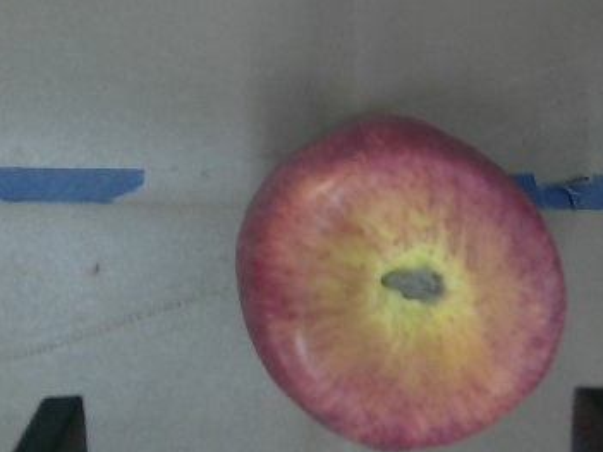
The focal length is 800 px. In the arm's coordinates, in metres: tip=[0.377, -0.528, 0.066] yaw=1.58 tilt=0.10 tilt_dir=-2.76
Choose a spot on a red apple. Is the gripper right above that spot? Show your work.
Red apple: pixel (399, 280)
Where the gripper would land: (322, 393)
Offset right in the picture ≈ 0.016 m
Offset up in the picture ≈ 0.024 m
Picture right, in the arm's axes = (cos(yaw), sin(yaw)) = (cos(1.58), sin(1.58)) = (-0.009, 1.000)
Picture up, in the arm's axes = (-sin(yaw), cos(yaw)) = (-1.000, -0.009)
Move = offset right * picture right + offset up * picture up = 0.016 * (-0.009, 1.000) + 0.024 * (-1.000, -0.009) = (-0.024, 0.016) m
New position = tip + move = (0.377, -0.528) + (-0.024, 0.016) = (0.353, -0.512) m
Length of the move = sqrt((-0.024)^2 + 0.016^2) = 0.029 m
Lined up (within 0.02 m)? 0.029 >= 0.02, so no
